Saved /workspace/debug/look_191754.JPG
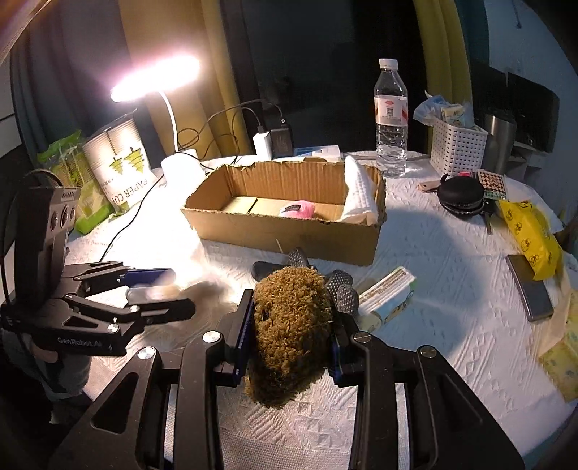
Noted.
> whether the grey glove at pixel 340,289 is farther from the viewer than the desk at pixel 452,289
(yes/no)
No
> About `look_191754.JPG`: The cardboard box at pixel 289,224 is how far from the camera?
22.7 cm
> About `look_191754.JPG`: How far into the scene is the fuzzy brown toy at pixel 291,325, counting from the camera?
8.0 cm
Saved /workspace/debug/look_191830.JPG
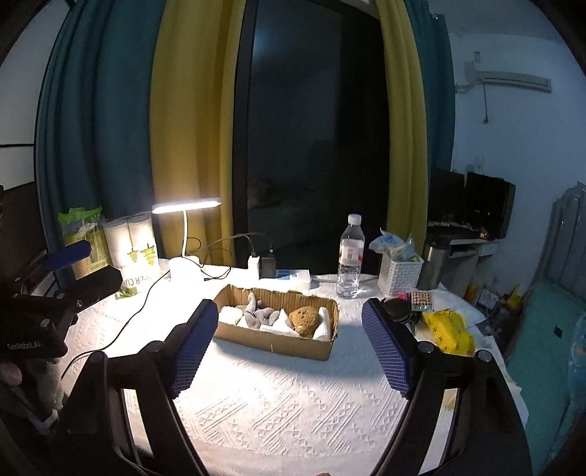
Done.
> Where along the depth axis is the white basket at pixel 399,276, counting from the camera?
54.9 cm
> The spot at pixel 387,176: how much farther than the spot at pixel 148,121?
46.4 cm
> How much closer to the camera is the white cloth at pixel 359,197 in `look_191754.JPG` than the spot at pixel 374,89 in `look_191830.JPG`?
74.2 cm
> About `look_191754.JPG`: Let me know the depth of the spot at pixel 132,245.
34.6 cm
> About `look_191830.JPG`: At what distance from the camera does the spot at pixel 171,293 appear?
55.8 cm
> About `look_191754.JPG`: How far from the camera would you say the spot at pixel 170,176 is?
46.2 cm
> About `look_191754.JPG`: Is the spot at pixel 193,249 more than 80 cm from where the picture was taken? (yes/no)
No
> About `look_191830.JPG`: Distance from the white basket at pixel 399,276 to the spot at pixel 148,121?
92.9 cm
